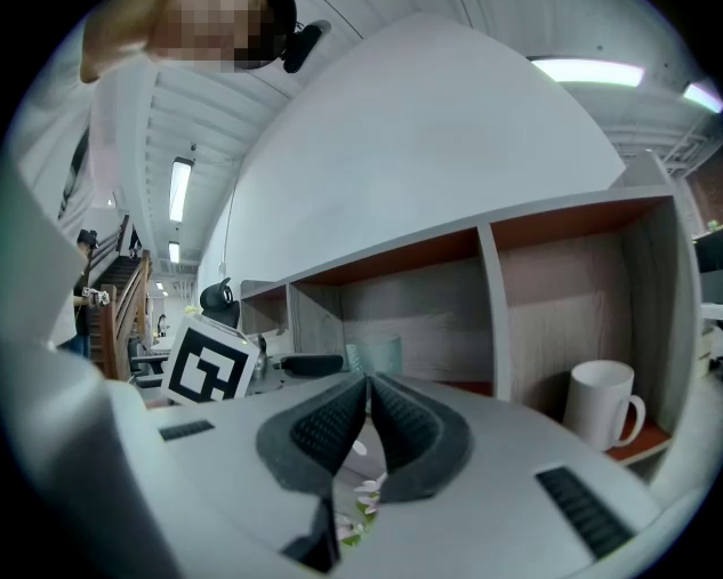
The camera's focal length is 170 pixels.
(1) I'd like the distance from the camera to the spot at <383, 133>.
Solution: 0.356 meters
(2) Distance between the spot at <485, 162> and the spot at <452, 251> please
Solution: 0.206 meters
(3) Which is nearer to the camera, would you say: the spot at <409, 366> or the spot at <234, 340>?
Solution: the spot at <234, 340>
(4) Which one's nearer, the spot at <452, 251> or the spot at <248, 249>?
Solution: the spot at <452, 251>
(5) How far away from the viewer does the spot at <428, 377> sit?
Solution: 0.279 meters
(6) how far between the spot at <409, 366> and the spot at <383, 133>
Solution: 0.557 meters
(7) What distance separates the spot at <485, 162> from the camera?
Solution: 0.225 meters
